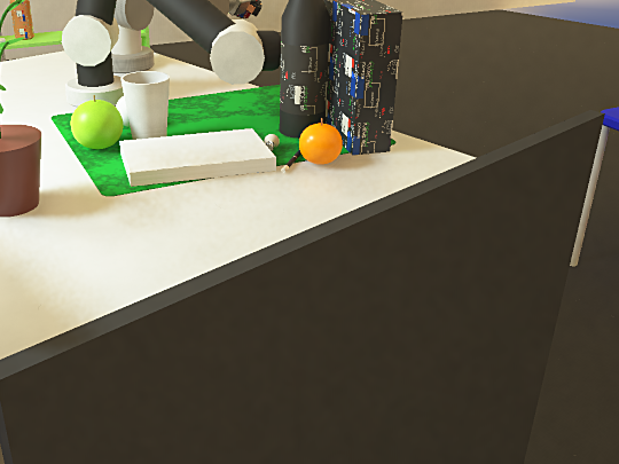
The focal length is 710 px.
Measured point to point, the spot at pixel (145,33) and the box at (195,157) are 168.9 centimetres apart.
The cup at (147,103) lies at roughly 106.0 centimetres from the camera.
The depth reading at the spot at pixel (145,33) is 253.1 centimetres.
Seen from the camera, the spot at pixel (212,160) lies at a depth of 100.7 centimetres.
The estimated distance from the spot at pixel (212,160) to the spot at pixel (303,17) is 26.5 centimetres.
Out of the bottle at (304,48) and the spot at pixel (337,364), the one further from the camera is the bottle at (304,48).
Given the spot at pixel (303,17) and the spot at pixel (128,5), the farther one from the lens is the spot at pixel (128,5).
